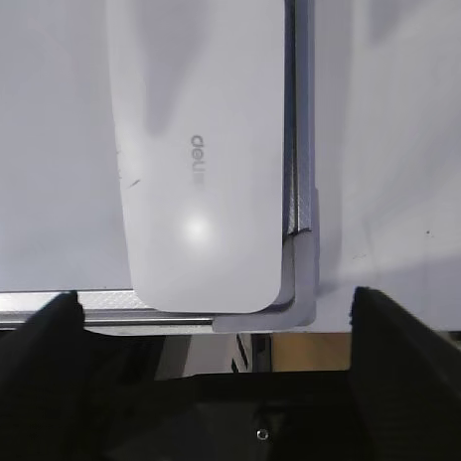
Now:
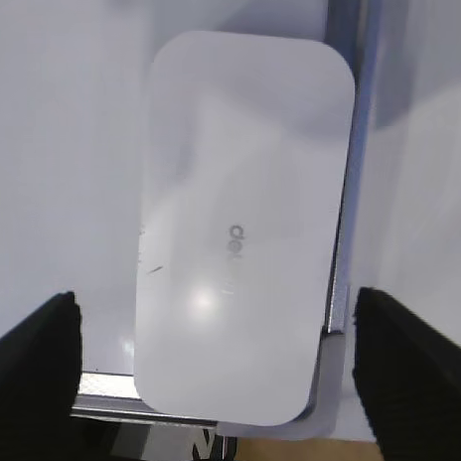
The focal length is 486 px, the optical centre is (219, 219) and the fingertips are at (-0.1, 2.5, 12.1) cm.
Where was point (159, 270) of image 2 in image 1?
[137, 184]
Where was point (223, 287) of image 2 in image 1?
[193, 193]
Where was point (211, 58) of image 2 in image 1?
out of view
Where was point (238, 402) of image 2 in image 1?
[222, 294]
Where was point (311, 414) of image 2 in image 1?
[292, 306]
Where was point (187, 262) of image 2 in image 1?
[159, 174]
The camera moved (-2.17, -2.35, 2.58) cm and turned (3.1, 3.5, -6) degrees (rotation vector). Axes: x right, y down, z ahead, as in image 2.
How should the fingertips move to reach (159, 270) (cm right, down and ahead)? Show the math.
Match in image 1: (137, 184)
Lens distortion: small
Corrected for the turn = (137, 184) rotated by (-3.1, -3.5, 6) degrees = (109, 200)
Disparity in y = 200 − 270 = -70 px
Pixels from centre = 200 − 219 = -19 px
Depth = (focal length × move down − pixels from centre × move ahead) ÷ disparity = (486 × (-2.35) − (-19) × 2.58) ÷ (-70) = (-1142.1 − (-49.02)) ÷ (-70) = -1093.08 ÷ (-70) = 15.6 cm
Right of the camera = (x − centre x) × depth ÷ focal length = (159 − 219) × 15.6 ÷ 486 = -1.9 cm
Down from the camera = (y − centre y) × depth ÷ focal length = (270 − 219) × 15.6 ÷ 486 = 1.6 cm
From the fingertips = (right, down, depth) − fingertips = (-1.9, 1.6, 15.6) − (-0.1, 2.5, 12.1) = (-1.8, -0.9, 3.5) cm
Between the fingers? no
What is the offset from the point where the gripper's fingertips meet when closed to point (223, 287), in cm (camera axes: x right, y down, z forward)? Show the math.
Match in image 1: (193, 193)
Lens distortion: small
Corrected for the turn = (193, 193) rotated by (-3.1, -3.5, 6) degrees = (165, 215)
Disparity in y = 215 − 287 = -72 px
Pixels from centre = 215 − 219 = -4 px
Depth = (focal length × move down − pixels from centre × move ahead) ÷ disparity = (486 × (-2.35) − (-4) × 2.58) ÷ (-72) = (-1142.1 − (-10.32)) ÷ (-72) = -1131.78 ÷ (-72) = 15.7 cm
Right of the camera = (x − centre x) × depth ÷ focal length = (223 − 219) × 15.7 ÷ 486 = 0.1 cm
Down from the camera = (y − centre y) × depth ÷ focal length = (287 − 219) × 15.7 ÷ 486 = 2.2 cm
From the fingertips = (right, down, depth) − fingertips = (0.1, 2.2, 15.7) − (-0.1, 2.5, 12.1) = (0.2, -0.3, 3.6) cm
Between the fingers? no
